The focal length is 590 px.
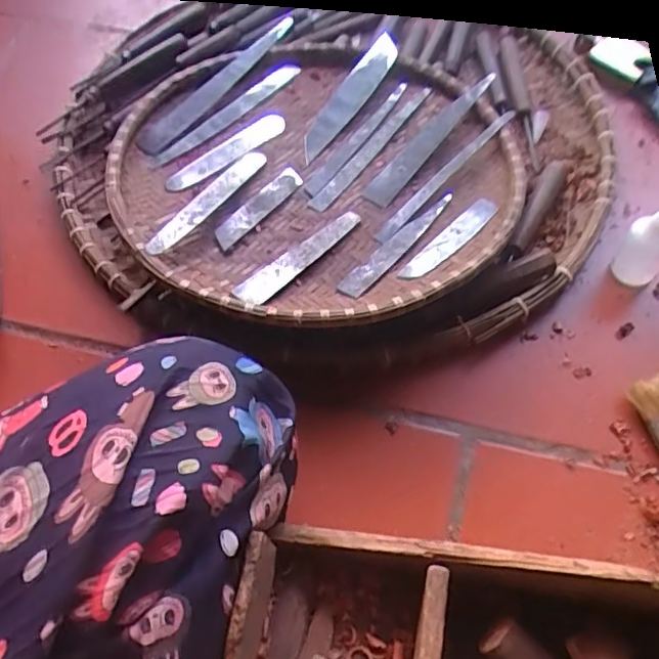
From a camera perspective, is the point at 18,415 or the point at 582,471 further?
the point at 582,471

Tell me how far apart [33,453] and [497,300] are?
336mm

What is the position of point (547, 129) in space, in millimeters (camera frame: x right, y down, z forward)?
(209, -192, 568)

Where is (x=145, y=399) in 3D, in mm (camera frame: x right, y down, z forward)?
(-94, 36, 303)

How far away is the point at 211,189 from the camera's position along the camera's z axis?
18.79 inches

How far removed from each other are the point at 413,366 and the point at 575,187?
0.23 metres

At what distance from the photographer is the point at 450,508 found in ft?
1.34

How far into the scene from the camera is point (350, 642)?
0.34m

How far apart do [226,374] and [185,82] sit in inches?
12.70

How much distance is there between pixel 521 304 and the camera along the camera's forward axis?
46.4 cm

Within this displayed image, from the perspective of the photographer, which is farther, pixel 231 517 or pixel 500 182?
pixel 500 182

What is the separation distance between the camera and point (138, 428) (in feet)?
0.96

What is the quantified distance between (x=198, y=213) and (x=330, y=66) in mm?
235

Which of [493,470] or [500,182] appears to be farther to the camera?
[500,182]

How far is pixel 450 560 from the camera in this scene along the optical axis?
309mm

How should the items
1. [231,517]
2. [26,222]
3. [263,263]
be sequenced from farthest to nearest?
[26,222], [263,263], [231,517]

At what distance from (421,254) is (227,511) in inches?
10.02

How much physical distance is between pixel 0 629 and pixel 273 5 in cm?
56.8

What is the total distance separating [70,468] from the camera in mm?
285

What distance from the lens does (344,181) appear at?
0.51 m

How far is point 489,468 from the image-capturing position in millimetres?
422

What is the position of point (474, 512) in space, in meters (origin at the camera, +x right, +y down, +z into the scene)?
(0.099, 0.125, 0.407)

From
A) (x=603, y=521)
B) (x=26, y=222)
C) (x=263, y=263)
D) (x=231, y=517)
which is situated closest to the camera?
(x=231, y=517)
